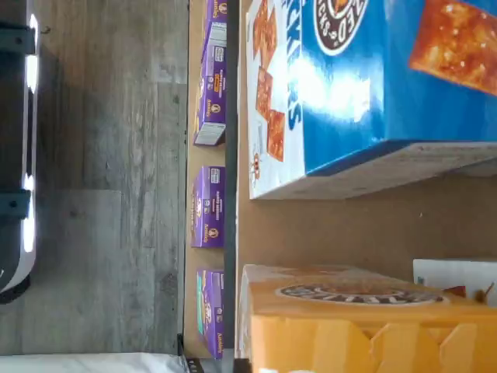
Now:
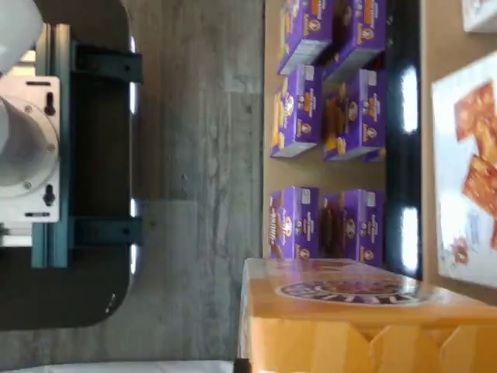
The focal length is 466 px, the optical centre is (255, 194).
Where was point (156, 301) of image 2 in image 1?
[76, 293]
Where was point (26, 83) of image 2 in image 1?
out of view
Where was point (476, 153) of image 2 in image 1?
[260, 65]
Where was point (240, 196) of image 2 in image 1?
[166, 186]
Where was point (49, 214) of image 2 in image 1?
out of view
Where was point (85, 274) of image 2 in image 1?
out of view
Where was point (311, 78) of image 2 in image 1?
[221, 59]
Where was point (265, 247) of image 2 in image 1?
[188, 234]
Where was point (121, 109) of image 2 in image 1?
[14, 83]
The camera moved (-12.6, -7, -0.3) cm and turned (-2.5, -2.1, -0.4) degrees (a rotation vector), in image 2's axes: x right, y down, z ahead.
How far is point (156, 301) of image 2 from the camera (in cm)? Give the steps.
Match in image 1: (76, 293)
Lens distortion: small
Corrected for the turn = (76, 293) rotated by (2.5, 2.1, 0.4) degrees = (96, 270)
Shift in x = 96 - 156 = -60 px
Pixels from centre = 96 - 255 = -159 px
Depth = (focal length * move right - pixels from centre * move ahead) / shift = (466 * (-12.6) - (-159) * (-0.3)) / (-60) = (-5871.6 - 47.7) / (-60) = -5919.3 / (-60) = 98.7 cm
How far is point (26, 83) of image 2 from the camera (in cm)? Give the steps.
Match in image 1: out of view, so can't triangulate
Estimated depth ~ 61.2 cm
